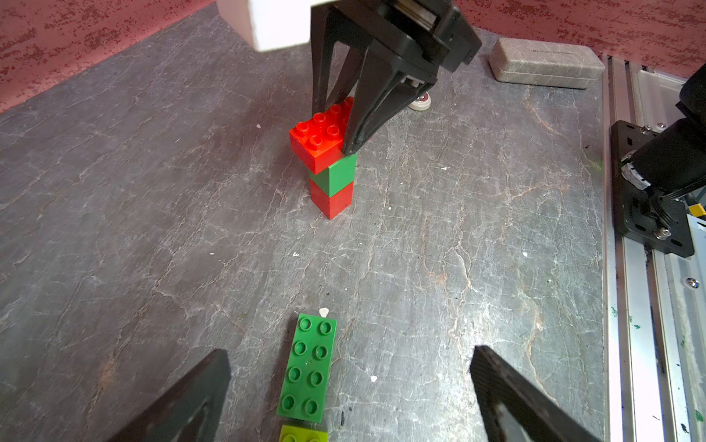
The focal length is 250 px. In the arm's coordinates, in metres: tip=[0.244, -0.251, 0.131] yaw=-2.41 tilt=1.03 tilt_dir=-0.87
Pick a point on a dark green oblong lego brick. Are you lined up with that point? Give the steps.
Dark green oblong lego brick: pixel (305, 384)
Going straight down, the gripper lands at: (343, 373)
Error right in the image ≈ -0.028 m
Error up in the image ≈ -0.007 m
Image right, in the arm's axes = (cos(yaw), sin(yaw)) = (cos(-2.41), sin(-2.41)) = (-0.744, -0.668)
Image up, in the arm's axes = (-sin(yaw), cos(yaw)) = (0.668, -0.744)
Move = error right * image right + error up * image up = -0.028 * (-0.744, -0.668) + (-0.007) * (0.668, -0.744) = (0.016, 0.024) m
Goal = tip + move = (0.244, -0.251) + (0.016, 0.024) = (0.260, -0.227) m
Distance to move = sqrt(0.016^2 + 0.024^2) = 0.029 m
Lined up (within 0.02 m)? 0.029 >= 0.02, so no
